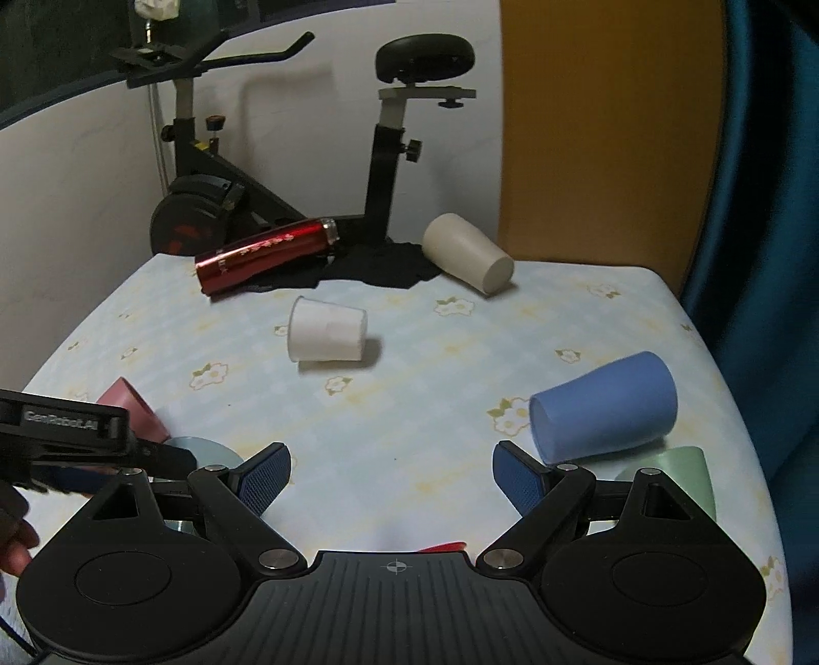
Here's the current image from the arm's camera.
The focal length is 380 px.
Exceeds 15cm in width: the beige cup at (453, 243)? (Y/N)
N.
Which is nearest the camera out of the blue cup at (621, 405) and the beige cup at (453, 243)?
blue cup
What's the range from the camera to the black cloth in cm? Just the number.
50.5
